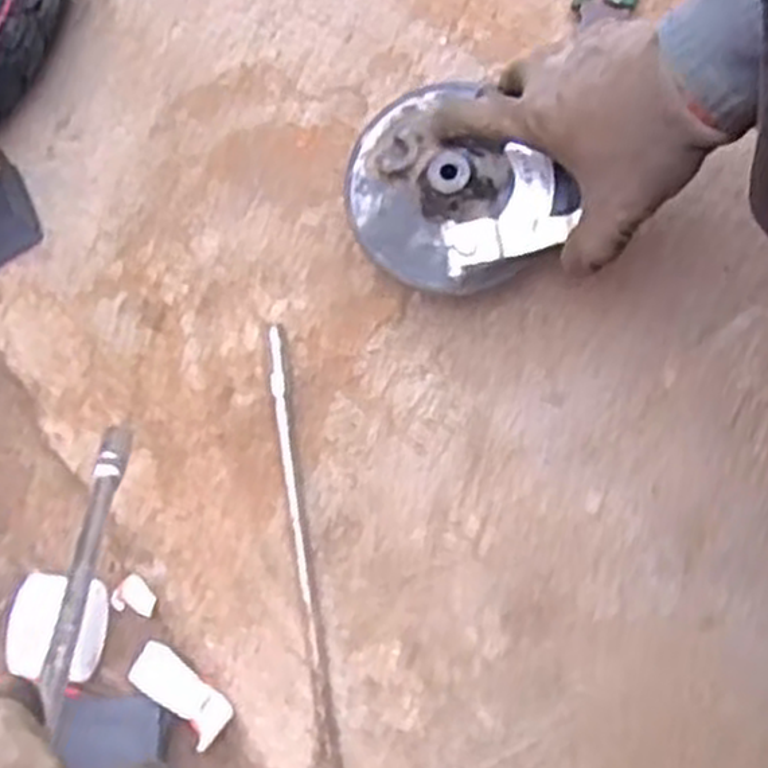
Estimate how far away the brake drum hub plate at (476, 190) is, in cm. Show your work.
Edge pixels: (371, 121), (521, 270)
Physical size ≈ 12.3 cm
Size in the image = √((521 - 371)² + (270 - 121)²) = 211 px
Focal length ≈ 1070 px
Depth = focal length × physical size / size in the image = 1070 × 12.3 / 211 = 62.4 cm
